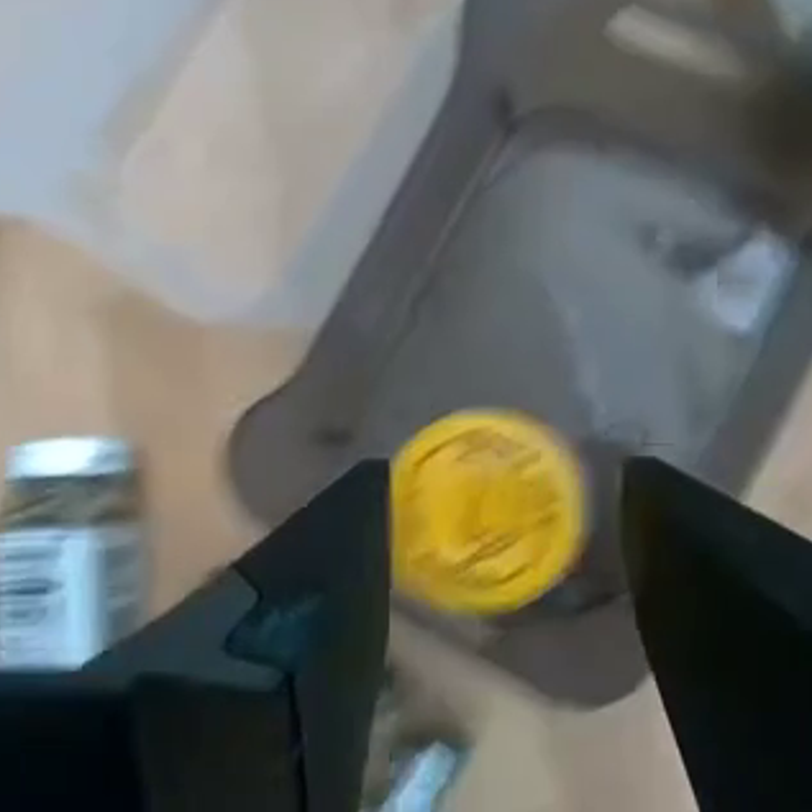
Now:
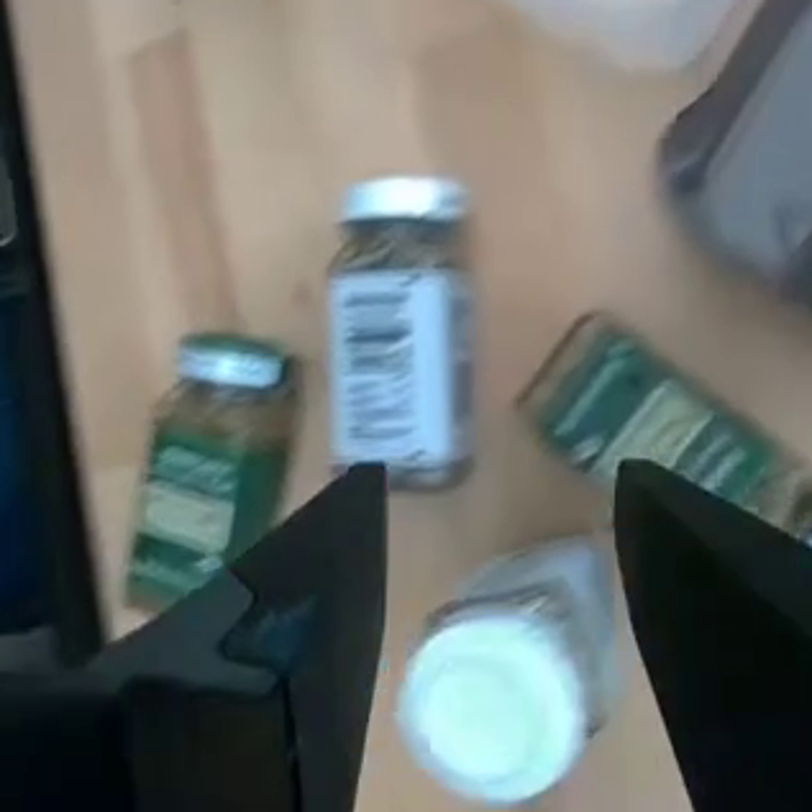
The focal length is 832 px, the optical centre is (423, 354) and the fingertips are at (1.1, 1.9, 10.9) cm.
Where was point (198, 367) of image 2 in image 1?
out of view
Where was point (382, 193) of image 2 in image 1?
[42, 455]
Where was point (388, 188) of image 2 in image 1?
[48, 450]
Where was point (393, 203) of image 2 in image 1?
[49, 464]
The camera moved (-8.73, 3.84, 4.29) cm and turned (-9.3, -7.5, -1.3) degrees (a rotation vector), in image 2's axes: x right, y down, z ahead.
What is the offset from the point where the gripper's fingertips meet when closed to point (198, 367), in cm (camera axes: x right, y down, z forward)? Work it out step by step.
Same point in image 1: out of view, so can't triangulate
Estimated depth: about 30.6 cm
Right of the camera = (x - centre x) * depth / focal length = (198 - 423) * 30.6 / 832 = -8.3 cm
Down from the camera = (y - centre y) * depth / focal length = (367 - 354) * 30.6 / 832 = 0.5 cm
From the fingertips = (right, down, depth) - fingertips = (-8.3, 0.5, 30.6) - (1.1, 1.9, 10.9) = (-9.4, -1.4, 19.7) cm
Between the fingers? no
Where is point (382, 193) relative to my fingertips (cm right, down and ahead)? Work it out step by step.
Same point in image 1: (42, 455)
Lens distortion: small
Corrected for the turn = (42, 455) rotated by (9.3, 7.5, 1.3) degrees = (168, 311)
Disparity in x = 168 - 382 = -214 px
Pixels from centre = 168 - 423 = -255 px
Depth = (focal length * move right - pixels from centre * move ahead) / disparity = (832 * (-8.73) - (-255) * 4.29) / (-214) = (-7263.36 - (-1093.95)) / (-214) = -6169.41 / (-214) = 28.8 cm
Right of the camera = (x - centre x) * depth / focal length = (382 - 423) * 28.8 / 832 = -1.4 cm
Down from the camera = (y - centre y) * depth / focal length = (193 - 354) * 28.8 / 832 = -5.6 cm
From the fingertips = (right, down, depth) - fingertips = (-1.4, -5.6, 28.8) - (1.1, 1.9, 10.9) = (-2.5, -7.5, 17.9) cm
Between the fingers? no
